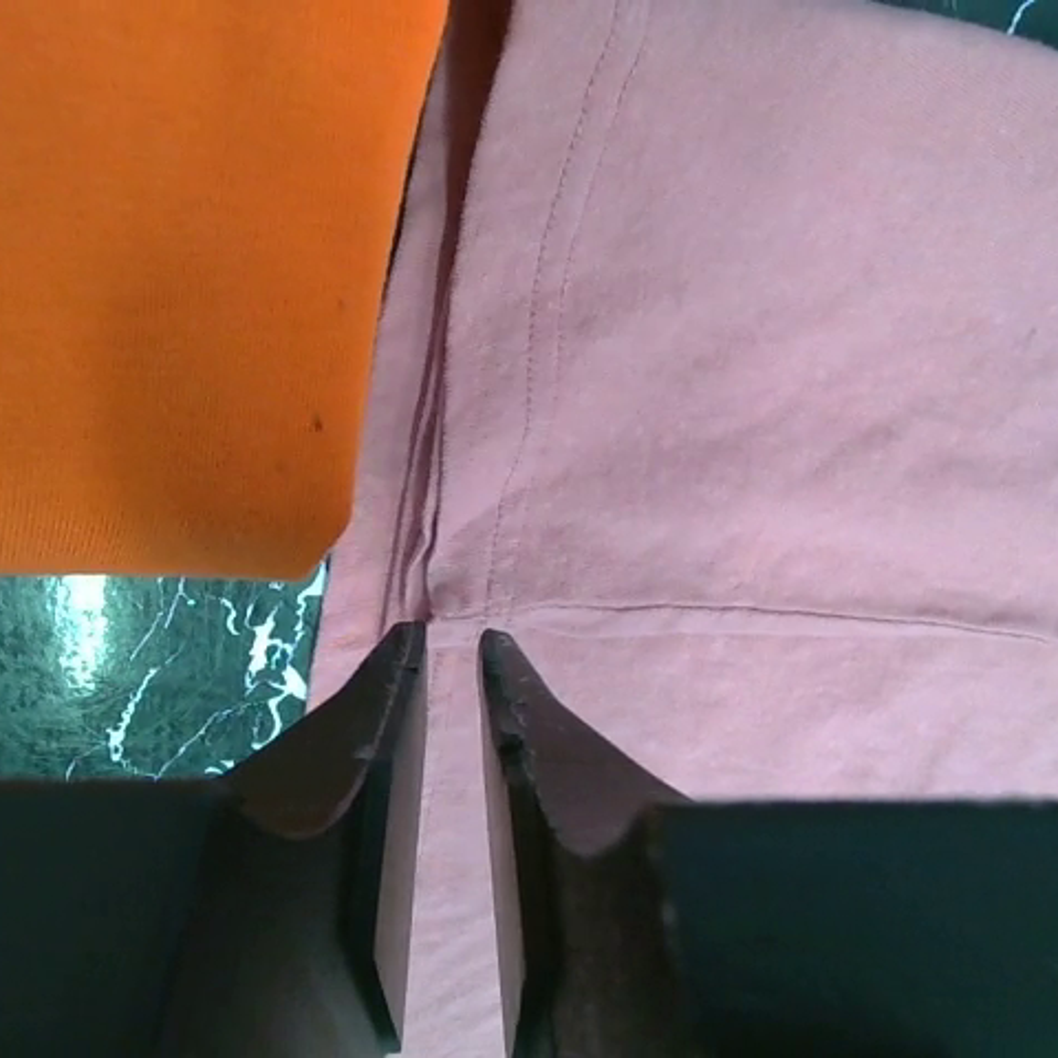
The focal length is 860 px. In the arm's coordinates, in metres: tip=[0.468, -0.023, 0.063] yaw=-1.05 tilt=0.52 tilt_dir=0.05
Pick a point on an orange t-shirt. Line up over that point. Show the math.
Orange t-shirt: pixel (76, 241)
Where the gripper would land: (403, 543)
Offset right in the picture: about -0.047 m
Offset up in the picture: about 0.069 m
Picture right, in the arm's axes = (cos(yaw), sin(yaw)) = (cos(-1.05), sin(-1.05)) = (0.498, -0.867)
Picture up, in the arm's axes = (-sin(yaw), cos(yaw)) = (0.867, 0.498)
Move = offset right * picture right + offset up * picture up = -0.047 * (0.498, -0.867) + 0.069 * (0.867, 0.498) = (0.036, 0.075) m
Goal = tip + move = (0.468, -0.023) + (0.036, 0.075) = (0.504, 0.052) m
Distance to move = sqrt(0.036^2 + 0.075^2) = 0.083 m
Lined up before the move (within 0.02 m)? 0.083 >= 0.02, so no
